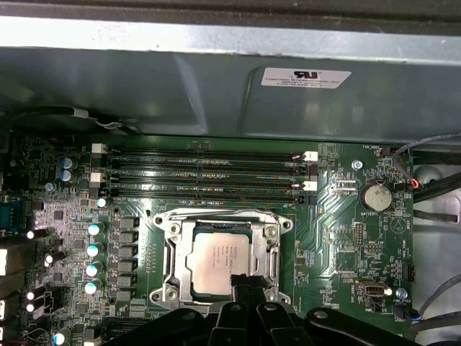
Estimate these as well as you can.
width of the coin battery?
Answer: 23 millimetres.
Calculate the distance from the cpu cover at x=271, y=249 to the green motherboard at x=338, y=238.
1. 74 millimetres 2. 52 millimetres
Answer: 2
